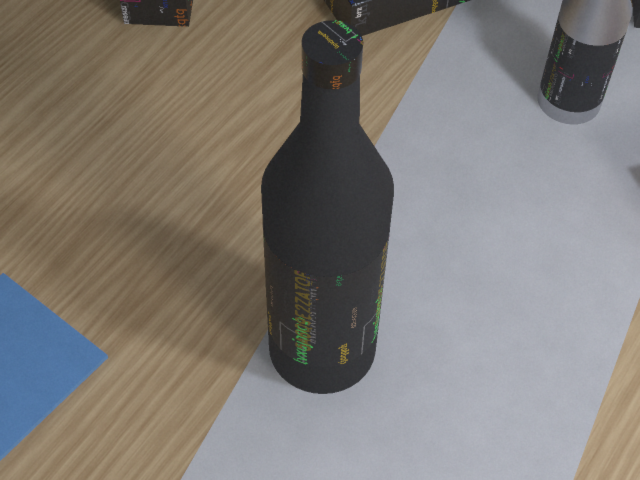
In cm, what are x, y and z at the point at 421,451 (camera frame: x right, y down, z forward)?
(6.8, 14.2, 73.3)

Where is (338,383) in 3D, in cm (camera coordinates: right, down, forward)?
(1.3, 9.8, 74.7)

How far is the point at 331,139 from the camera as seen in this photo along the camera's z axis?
56.6 cm

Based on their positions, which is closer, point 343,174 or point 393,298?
point 343,174

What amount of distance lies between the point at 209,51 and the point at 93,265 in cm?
23.2

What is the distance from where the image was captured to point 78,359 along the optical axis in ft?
2.506

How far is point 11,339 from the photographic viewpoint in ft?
2.533

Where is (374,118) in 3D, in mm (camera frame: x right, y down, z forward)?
(45, -100, 899)

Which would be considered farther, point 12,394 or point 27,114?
point 27,114

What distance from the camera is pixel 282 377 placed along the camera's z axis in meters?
0.762

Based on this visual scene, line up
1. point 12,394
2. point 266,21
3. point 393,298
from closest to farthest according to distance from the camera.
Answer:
point 12,394
point 393,298
point 266,21

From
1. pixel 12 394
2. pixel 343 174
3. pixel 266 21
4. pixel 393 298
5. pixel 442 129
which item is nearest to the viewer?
pixel 343 174

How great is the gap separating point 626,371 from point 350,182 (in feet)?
0.976

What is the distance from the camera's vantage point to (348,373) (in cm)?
74.0

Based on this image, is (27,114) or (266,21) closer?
(27,114)

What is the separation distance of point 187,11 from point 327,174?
41.2cm

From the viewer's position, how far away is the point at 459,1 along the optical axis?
38.29 inches

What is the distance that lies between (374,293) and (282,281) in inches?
2.37

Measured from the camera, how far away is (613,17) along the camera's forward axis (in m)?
0.806

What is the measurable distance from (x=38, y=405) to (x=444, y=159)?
0.365 m

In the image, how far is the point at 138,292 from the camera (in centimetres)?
80.1

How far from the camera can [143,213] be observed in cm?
84.1

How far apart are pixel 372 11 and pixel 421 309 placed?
11.09 inches
